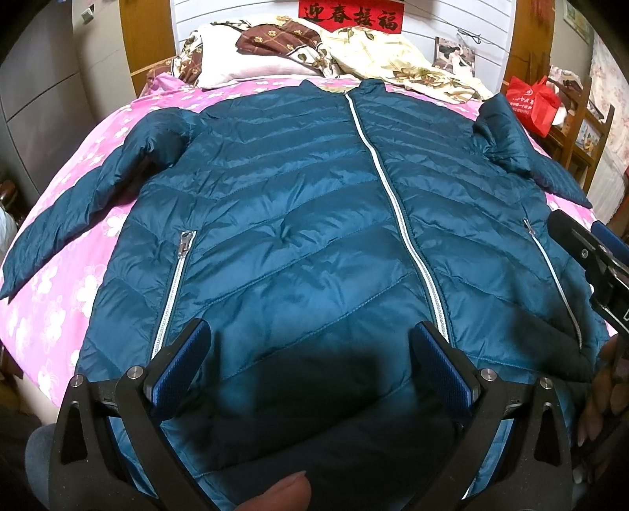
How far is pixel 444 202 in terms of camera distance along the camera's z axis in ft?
0.655

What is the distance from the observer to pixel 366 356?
119 mm

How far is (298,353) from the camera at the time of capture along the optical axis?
123 millimetres

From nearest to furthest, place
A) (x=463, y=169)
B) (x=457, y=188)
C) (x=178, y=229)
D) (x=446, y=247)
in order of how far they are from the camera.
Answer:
1. (x=446, y=247)
2. (x=178, y=229)
3. (x=457, y=188)
4. (x=463, y=169)

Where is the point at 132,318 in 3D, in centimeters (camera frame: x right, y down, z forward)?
(-13.0, 4.5, 13.7)

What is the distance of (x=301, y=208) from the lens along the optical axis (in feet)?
0.630

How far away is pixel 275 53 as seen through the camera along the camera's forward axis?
1.853 ft

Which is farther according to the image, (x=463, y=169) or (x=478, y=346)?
(x=463, y=169)

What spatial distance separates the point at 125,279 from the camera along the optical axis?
0.155 metres

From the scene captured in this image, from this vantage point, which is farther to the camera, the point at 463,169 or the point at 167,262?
the point at 463,169

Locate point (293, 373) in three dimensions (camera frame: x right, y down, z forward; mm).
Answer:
(-9, 61, 117)

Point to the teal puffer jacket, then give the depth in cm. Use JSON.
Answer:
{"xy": [298, 220], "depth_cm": 18.3}

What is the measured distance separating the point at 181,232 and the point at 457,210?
250 mm

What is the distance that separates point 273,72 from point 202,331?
81.2 centimetres

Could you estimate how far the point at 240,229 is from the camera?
7.32 inches

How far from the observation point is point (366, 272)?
5.76 inches

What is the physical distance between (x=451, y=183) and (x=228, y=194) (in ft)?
0.736

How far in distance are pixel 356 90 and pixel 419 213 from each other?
0.367 metres
